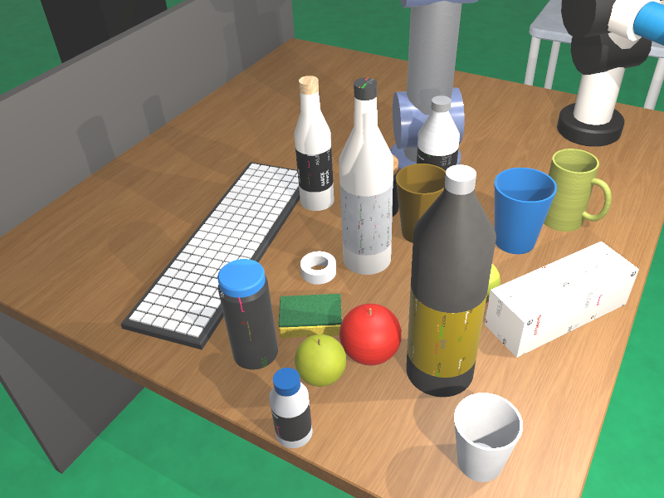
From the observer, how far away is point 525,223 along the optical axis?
946mm

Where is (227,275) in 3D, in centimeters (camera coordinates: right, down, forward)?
(-12.7, 3.3, 76.4)

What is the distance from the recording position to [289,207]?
1.09 meters

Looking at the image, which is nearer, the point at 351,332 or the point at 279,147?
the point at 351,332

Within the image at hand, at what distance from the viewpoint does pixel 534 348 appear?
2.788ft

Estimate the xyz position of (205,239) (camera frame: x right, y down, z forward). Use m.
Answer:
(-0.207, -0.016, 1.033)

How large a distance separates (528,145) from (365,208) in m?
0.50

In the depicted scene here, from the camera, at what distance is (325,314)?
0.88 m

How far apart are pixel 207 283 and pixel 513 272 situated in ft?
1.53

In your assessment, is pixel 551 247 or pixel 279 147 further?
pixel 279 147

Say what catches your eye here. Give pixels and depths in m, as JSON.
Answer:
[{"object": "mug", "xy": [574, 189], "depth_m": 0.979}, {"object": "bottle", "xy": [313, 149], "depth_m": 1.022}, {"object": "cup", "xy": [485, 430], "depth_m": 0.732}]

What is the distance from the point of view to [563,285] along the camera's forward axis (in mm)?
843

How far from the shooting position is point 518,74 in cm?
276.9

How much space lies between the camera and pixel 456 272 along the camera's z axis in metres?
0.66

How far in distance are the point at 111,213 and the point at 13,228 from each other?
167mm

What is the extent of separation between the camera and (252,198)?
1.11 meters

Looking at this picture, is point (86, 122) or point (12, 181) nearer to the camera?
point (12, 181)

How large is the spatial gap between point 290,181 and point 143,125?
37.2cm
